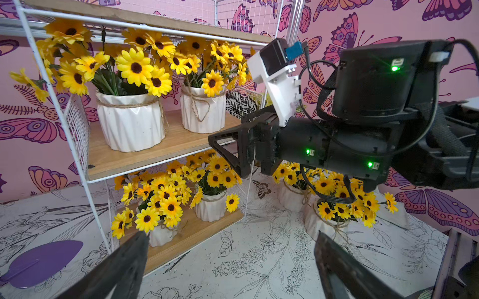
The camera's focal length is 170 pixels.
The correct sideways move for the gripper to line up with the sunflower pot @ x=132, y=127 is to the left.
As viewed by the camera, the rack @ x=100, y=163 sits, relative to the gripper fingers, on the left.
